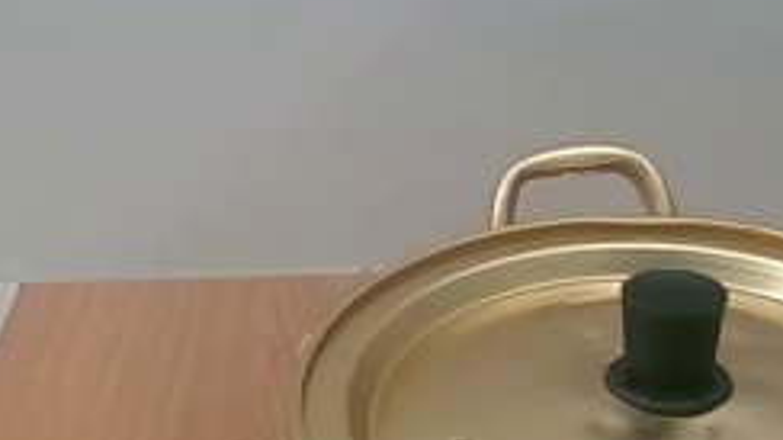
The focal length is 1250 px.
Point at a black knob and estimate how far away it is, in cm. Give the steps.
Location: (669, 377)
Endpoints: (670, 271), (670, 415)
Size in the image = 415 - 271 = 144 px
Physical size ≈ 3.1 cm
Depth = focal length * physical size / size in the image = 1250 * 3.1 / 144 = 26.9 cm
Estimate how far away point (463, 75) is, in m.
0.458
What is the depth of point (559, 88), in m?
0.459
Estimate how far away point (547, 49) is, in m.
0.452
